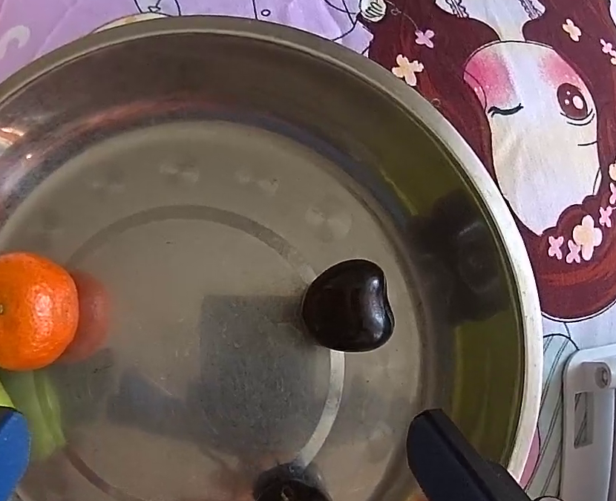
(1) Depth to the white stand seen at [588, 447], please. Reply in plain English.
Solution: Roughly 6 inches.
(2) How far is pixel [136, 312] from me, looking through this camera? Reply in plain English.
Solution: Estimated at 6 inches.
(3) What's the camera's distance to pixel [29, 153]? Reply in plain English.
Solution: Around 6 inches.
(4) The steel bowl seen at [489, 214] is how far from the camera? Reply in plain English.
Solution: 5 inches.
(5) pixel [518, 127] further than 9 inches from cam
(yes/no)
Solution: No
(6) How far apart, point to point, are the white stand seen at [588, 447] and the steel bowl seen at [489, 214]? Reply in plain English.
Solution: approx 5 inches
(7) When you look at this photo, can you tell me which of the two, pixel [440, 208] or pixel [532, 159], is positioned farther away from the camera that took it? Reply in plain English.
Solution: That's pixel [532, 159].
(8) I need to know: is pixel [599, 382] nearer the camera than pixel [445, 472] is? (yes/no)
Solution: No
